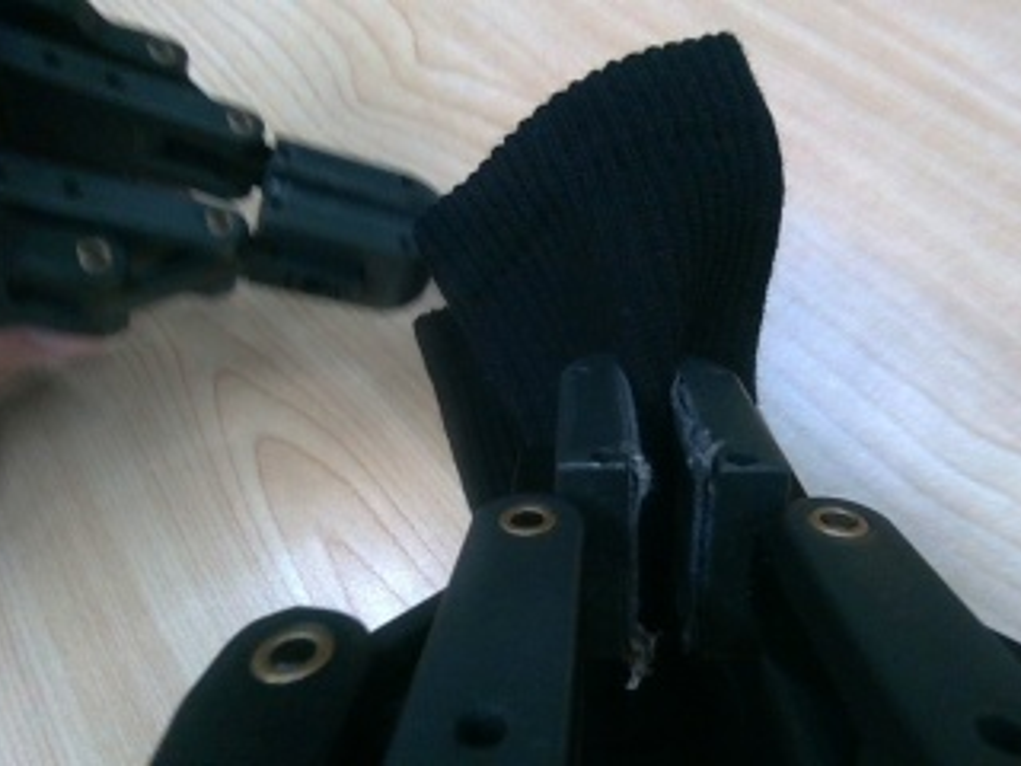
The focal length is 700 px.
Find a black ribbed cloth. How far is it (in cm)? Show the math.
Location: (601, 240)
Opposite edges: (554, 96), (662, 447)
Span in the image = √((662 − 554)² + (447 − 96)²) = 367 px
Actual span ≈ 5.2 cm
Depth = focal length × actual span ÷ span in the image = 700 × 5.2 ÷ 367 = 9.9 cm
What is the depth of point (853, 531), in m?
0.068
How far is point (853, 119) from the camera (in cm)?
19.7
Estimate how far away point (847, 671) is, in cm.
5.3
